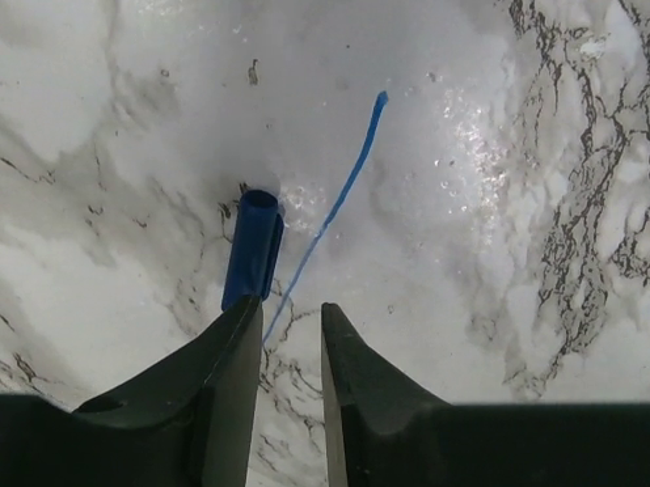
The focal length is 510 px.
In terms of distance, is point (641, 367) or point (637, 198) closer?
point (637, 198)

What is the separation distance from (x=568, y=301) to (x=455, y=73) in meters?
0.092

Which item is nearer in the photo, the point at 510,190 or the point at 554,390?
the point at 510,190

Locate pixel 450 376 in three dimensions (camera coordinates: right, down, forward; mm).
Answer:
(48, 51, 198)

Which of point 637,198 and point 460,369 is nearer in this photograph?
point 637,198

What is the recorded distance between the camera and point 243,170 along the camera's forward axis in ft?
0.476

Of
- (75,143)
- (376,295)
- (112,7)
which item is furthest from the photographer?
(376,295)

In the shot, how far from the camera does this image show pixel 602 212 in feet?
0.506

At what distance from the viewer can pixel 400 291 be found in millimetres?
172

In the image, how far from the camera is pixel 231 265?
155 mm

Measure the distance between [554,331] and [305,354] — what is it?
89mm

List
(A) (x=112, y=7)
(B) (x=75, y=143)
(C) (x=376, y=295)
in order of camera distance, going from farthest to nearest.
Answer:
(C) (x=376, y=295) → (B) (x=75, y=143) → (A) (x=112, y=7)

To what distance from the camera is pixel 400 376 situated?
89 mm

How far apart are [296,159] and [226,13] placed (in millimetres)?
41

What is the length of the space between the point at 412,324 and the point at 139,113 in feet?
0.366

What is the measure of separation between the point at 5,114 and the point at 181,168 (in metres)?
0.048

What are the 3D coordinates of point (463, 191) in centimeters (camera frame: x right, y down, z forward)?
(4.0, -1.5, 14.9)

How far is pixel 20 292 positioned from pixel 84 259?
3.0cm

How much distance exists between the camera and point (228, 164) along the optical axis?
0.144 meters

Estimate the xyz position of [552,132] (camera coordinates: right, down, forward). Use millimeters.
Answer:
(61, -30, 139)

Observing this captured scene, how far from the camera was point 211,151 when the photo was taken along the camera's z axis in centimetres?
14.1

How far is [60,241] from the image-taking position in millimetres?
159

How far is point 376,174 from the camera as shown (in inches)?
5.75
